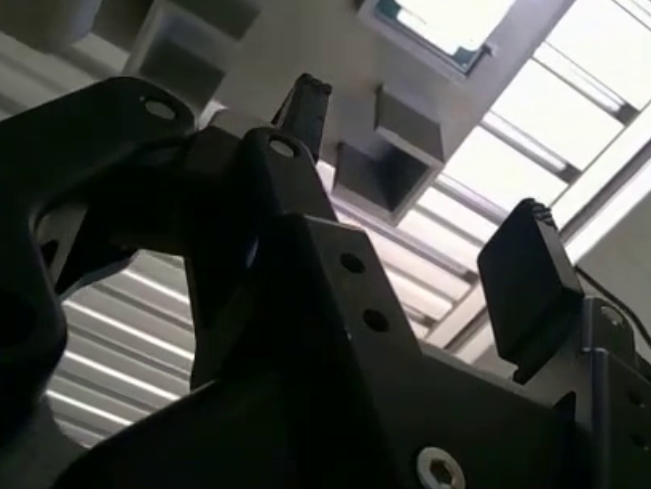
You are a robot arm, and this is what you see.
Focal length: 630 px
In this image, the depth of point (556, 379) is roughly 4 inches.
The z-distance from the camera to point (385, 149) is 12 inches.
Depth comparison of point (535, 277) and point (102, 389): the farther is point (102, 389).
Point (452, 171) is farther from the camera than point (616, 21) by 2 inches.
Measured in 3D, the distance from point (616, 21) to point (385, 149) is 5 inches.
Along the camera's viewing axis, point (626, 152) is 11 inches out.
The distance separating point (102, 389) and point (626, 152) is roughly 13 inches.
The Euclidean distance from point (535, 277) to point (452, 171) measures 7 inches.
